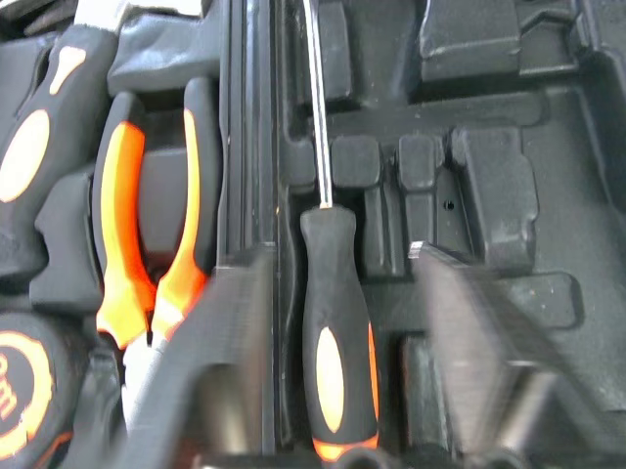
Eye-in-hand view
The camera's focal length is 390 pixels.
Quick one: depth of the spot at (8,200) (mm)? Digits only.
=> 154
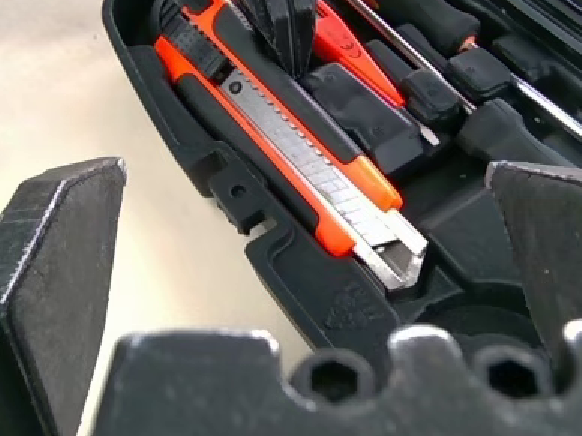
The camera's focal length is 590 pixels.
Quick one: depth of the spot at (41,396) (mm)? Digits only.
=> 67
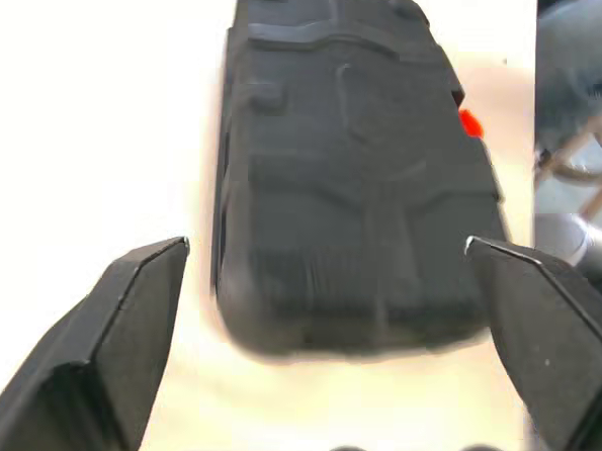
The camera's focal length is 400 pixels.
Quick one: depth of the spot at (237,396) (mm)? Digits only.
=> 156
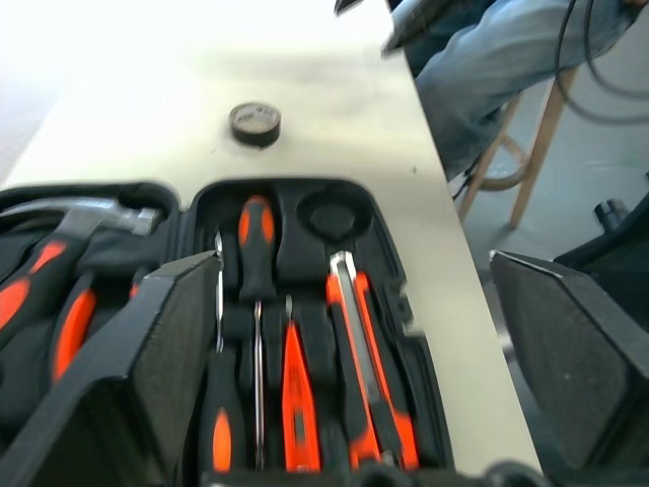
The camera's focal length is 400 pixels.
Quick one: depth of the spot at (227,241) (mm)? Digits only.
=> 255
